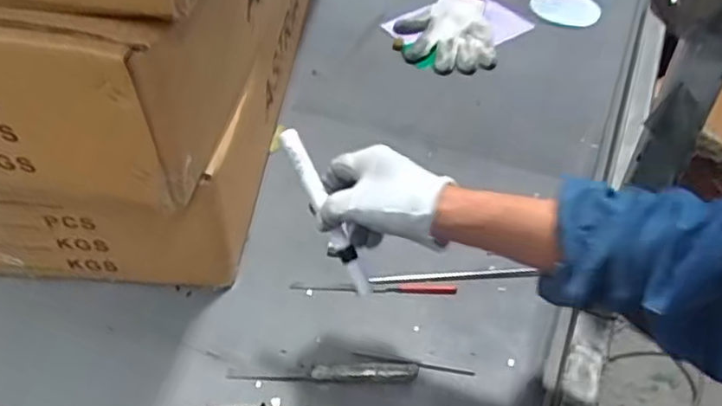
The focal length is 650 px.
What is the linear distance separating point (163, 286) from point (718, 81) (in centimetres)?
54.9

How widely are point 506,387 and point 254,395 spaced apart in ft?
0.786

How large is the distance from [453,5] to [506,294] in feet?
1.931

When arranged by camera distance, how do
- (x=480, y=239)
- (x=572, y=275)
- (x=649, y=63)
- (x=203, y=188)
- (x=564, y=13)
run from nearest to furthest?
(x=572, y=275), (x=480, y=239), (x=203, y=188), (x=649, y=63), (x=564, y=13)

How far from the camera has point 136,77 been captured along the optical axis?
1.463 feet

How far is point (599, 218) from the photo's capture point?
440 mm

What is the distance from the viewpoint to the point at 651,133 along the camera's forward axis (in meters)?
0.543

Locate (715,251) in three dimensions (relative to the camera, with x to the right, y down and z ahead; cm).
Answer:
(21.5, 2.9, 38.1)

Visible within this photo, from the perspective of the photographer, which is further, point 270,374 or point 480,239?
point 270,374

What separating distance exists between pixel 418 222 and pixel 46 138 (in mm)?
279

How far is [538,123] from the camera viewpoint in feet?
3.759

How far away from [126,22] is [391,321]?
376 millimetres

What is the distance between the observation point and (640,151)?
0.558 meters

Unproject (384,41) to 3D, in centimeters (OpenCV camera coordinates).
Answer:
(3.8, -24.5, 101.8)

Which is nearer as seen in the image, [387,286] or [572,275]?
[572,275]

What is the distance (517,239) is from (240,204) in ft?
1.473

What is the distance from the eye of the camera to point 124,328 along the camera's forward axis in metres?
0.651

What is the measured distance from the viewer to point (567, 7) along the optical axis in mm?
1289

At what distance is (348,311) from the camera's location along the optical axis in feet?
2.188

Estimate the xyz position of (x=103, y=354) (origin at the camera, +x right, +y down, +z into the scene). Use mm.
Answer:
(-244, 145, 630)

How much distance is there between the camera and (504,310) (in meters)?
0.685

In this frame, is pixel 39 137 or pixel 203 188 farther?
pixel 203 188

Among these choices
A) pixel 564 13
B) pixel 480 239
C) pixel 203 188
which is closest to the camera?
pixel 480 239
